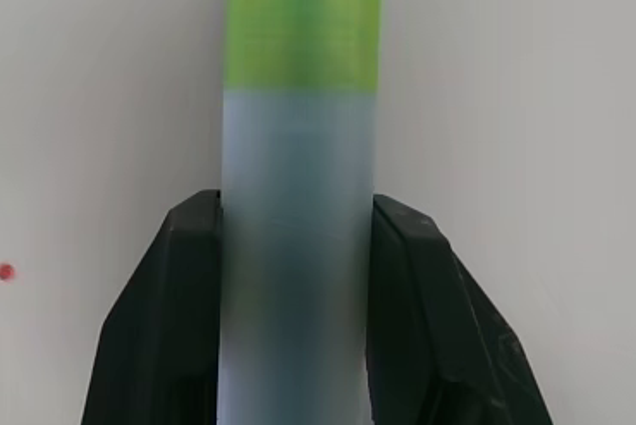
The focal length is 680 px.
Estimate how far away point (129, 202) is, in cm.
15.8
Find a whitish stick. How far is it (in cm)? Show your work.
Pixel: (298, 191)
Opposite edges: (223, 176), (372, 182)
Apparent span = √((372 - 223)² + (182 - 176)²) = 149 px
Real span ≈ 2.4 cm
Distance = focal length · real span / apparent span = 680 · 2.4 / 149 = 11.0 cm
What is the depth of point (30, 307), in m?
0.158
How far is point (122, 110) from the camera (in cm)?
16.0
